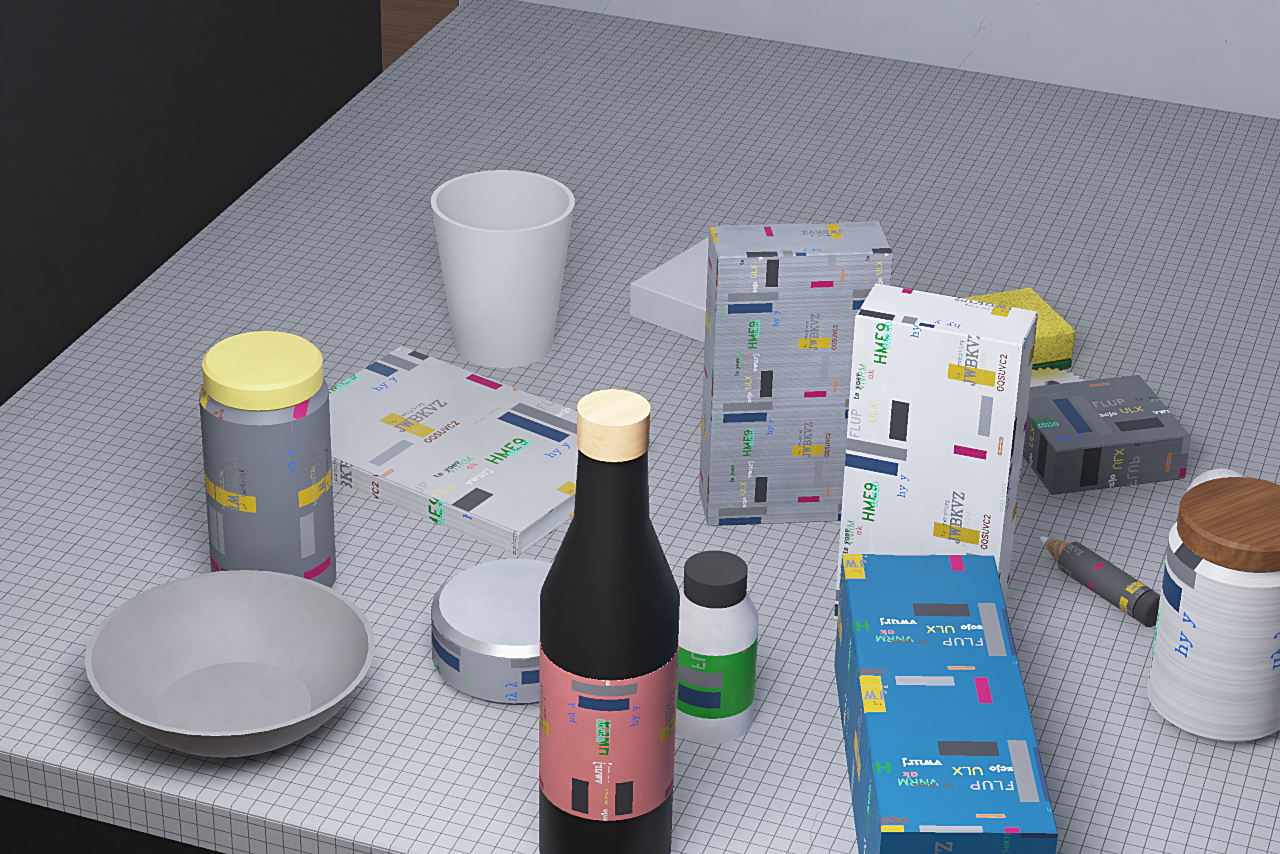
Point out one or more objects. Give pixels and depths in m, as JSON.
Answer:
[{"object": "jar", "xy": [268, 456], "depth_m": 1.334}]

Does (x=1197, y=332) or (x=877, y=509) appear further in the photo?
(x=1197, y=332)

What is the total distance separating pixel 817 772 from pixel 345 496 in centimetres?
34.2

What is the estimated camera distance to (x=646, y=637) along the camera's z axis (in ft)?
3.750

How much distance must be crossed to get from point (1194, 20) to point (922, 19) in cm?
20.1

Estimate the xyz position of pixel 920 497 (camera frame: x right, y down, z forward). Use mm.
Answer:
(139, 35, 1343)

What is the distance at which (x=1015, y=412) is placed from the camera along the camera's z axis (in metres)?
1.304

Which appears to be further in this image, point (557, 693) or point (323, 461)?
point (323, 461)

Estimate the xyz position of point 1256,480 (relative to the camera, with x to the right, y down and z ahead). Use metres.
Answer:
(0.296, 0.026, 1.303)

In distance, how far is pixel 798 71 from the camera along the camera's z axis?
2.016 metres

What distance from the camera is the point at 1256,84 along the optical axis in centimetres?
195.3

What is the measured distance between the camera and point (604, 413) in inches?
43.77

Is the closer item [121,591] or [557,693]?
[557,693]

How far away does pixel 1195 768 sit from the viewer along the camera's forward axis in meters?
1.294

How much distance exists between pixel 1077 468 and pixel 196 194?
0.741 metres

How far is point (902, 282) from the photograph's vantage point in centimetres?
172.4

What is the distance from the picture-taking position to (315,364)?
1.338 metres

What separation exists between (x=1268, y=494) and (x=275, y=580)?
1.594ft
